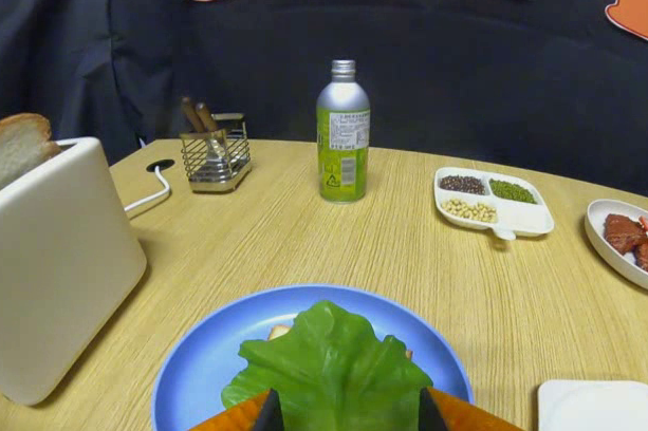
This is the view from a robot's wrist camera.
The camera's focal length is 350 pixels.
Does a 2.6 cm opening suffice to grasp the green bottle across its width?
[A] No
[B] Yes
A

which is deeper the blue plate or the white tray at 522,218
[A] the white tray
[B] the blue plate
A

